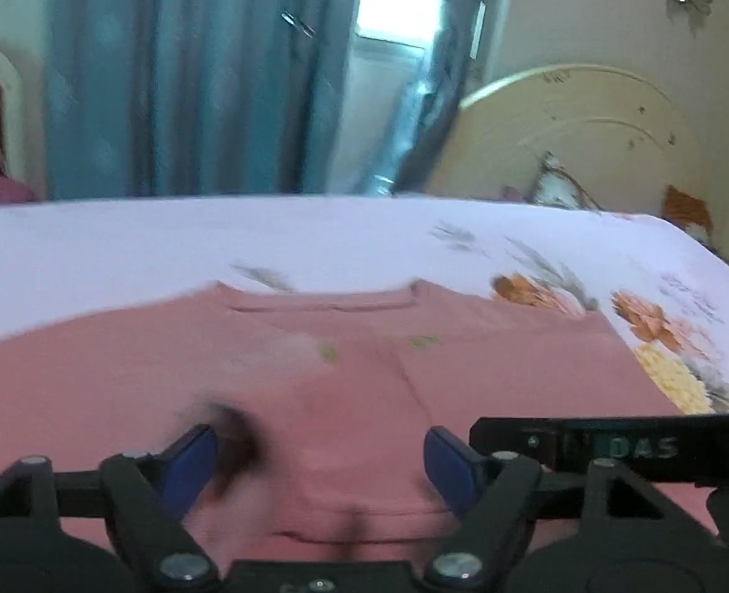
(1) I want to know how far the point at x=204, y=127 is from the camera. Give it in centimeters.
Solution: About 116.7 centimeters
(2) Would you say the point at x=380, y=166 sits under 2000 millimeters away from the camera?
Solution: Yes
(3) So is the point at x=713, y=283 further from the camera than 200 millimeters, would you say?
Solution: Yes
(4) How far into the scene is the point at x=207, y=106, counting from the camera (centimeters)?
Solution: About 114.0 centimeters
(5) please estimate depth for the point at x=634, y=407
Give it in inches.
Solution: About 12.1 inches
